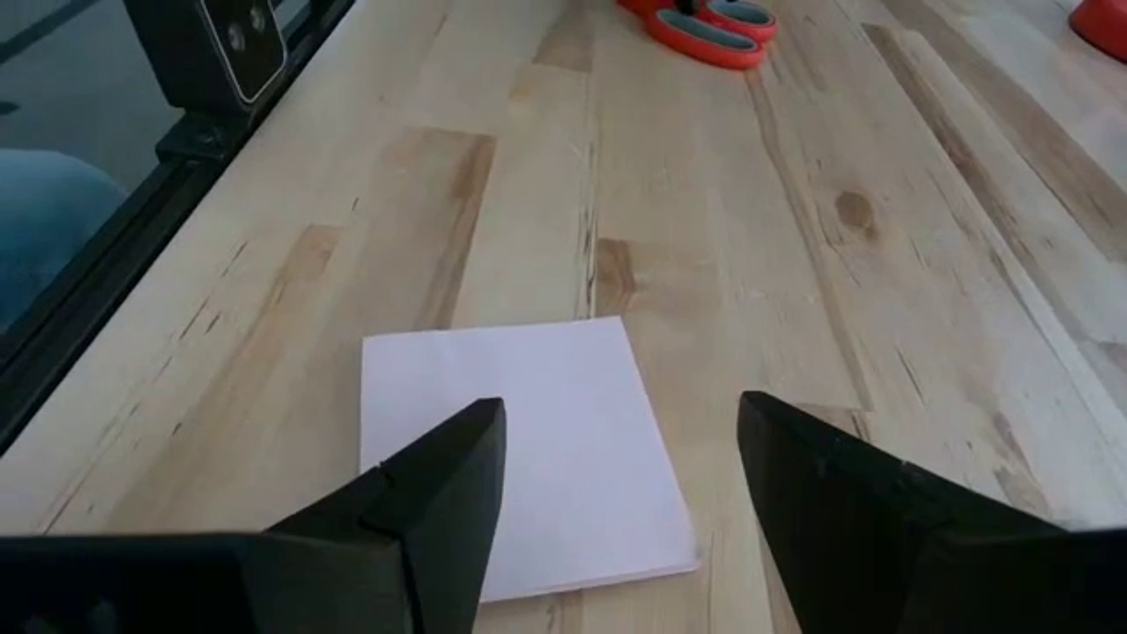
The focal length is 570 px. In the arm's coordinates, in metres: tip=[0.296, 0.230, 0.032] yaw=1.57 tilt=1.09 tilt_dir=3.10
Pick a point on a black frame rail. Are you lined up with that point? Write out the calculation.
Black frame rail: pixel (117, 243)
Spot straight below the gripper: (603, 501)
Gap right in the image ≈ -0.151 m
Gap up in the image ≈ 0.075 m
Image right, in the arm's axes = (cos(yaw), sin(yaw)) = (cos(1.57), sin(1.57)) = (0.001, 1.000)
Image up, in the arm's axes = (-sin(yaw), cos(yaw)) = (-1.000, 0.001)
Move = gap right · image right + gap up · image up = -0.151 · (0.001, 1.000) + 0.075 · (-1.000, 0.001) = (-0.075, -0.151) m
New position = tip + move = (0.296, 0.230) + (-0.075, -0.151) = (0.221, 0.079) m
Length of the move = √((-0.075)² + (-0.151)²) = 0.169 m
Lined up (within 0.02 m)? 0.169 ≥ 0.02, so no
